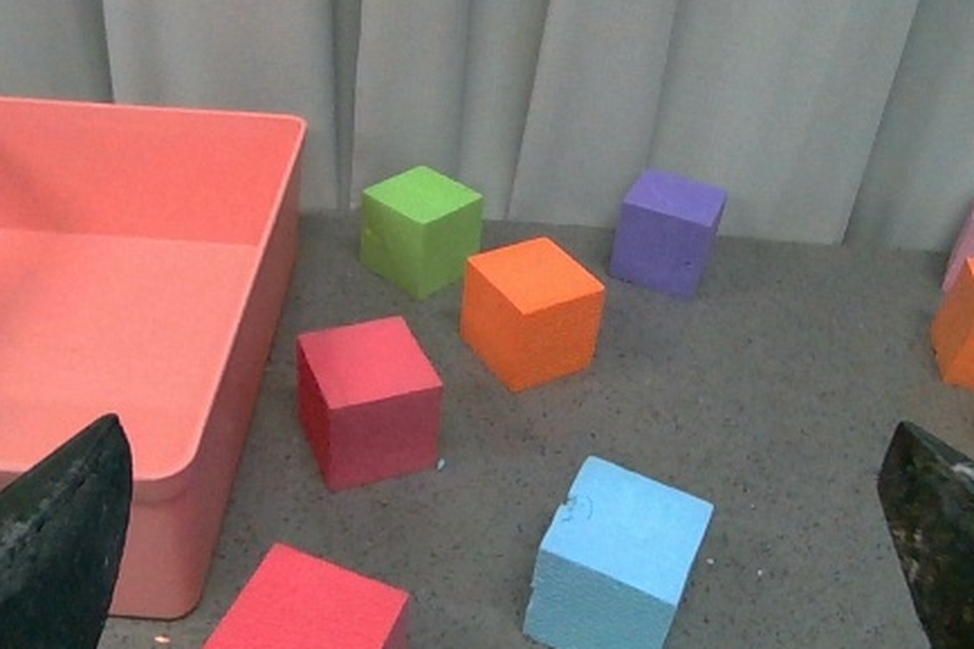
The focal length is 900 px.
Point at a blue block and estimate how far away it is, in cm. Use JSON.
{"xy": [625, 537], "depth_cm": 37.1}
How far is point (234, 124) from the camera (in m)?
0.605
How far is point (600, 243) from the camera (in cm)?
68.8
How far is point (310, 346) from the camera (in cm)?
46.5
